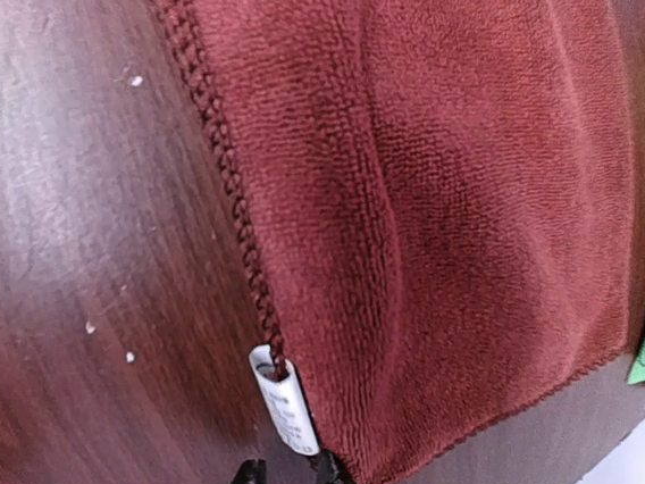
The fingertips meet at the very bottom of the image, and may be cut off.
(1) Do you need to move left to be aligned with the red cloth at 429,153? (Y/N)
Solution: N.
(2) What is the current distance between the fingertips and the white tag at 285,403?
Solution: The gap from the gripper tips to the white tag at 285,403 is around 0.021 m.
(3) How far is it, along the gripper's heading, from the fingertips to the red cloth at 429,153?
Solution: Ignoring sideways offset, the red cloth at 429,153 is ahead of the fingertips along the tool axis by 0.025 m.
